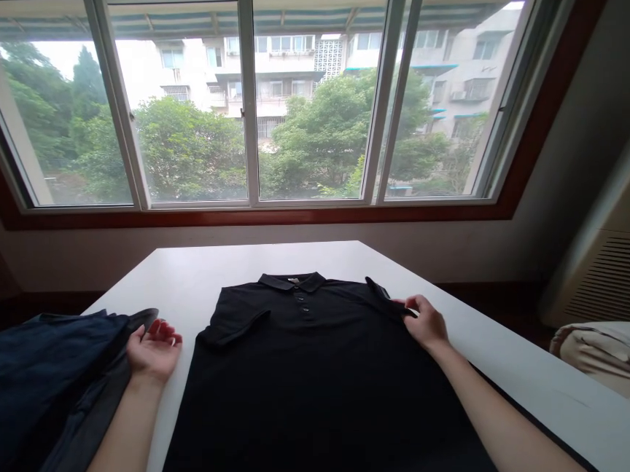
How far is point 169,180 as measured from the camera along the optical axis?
607.6 cm

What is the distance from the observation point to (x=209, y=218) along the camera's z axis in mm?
1364

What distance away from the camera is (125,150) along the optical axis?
3.391 ft

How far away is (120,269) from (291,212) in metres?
1.402

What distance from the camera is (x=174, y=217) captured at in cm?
130.2

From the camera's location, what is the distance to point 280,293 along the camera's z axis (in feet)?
1.966

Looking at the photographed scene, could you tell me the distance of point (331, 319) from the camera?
524 mm

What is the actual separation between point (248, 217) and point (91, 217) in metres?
1.053

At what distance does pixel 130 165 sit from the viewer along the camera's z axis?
1.074 m

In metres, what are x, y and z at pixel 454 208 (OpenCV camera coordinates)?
(0.921, -0.263, 1.861)

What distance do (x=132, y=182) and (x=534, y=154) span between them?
95.86 inches

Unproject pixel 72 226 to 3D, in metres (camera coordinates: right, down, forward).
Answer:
(-1.649, -0.075, 1.195)

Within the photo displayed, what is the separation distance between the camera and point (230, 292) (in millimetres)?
584

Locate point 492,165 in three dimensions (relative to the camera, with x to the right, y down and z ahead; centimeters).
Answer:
(108.5, -60.8, 176.4)

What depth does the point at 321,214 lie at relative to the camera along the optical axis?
5.281 ft

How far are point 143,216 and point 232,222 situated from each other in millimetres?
583

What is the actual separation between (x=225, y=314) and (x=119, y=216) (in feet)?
4.337

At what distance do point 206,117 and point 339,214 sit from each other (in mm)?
7693
